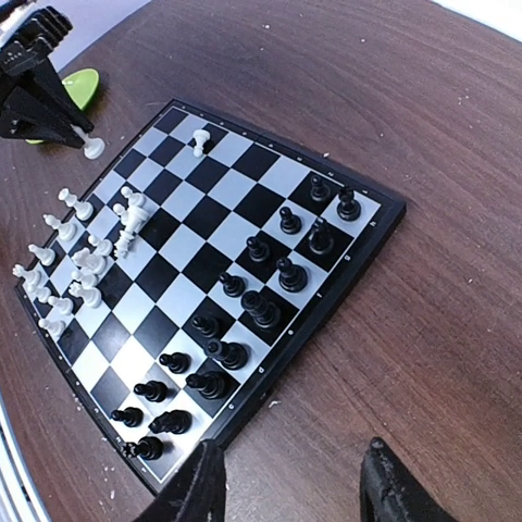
Work out where to send the fingers, relative to themselves, to reach the tiny turned white chessmen at (200, 136).
Left: 8.0 cm, up: 6.1 cm, forward: 27.5 cm
Is the closest approach of the TCP's axis to the board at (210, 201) within 4.1 cm?
Nope
Quick one: fingertip distance to the black chessmen at (232, 353)?
14.6 cm
does the white pawn at (65, 228) fall within 20 cm of gripper tips
Nope
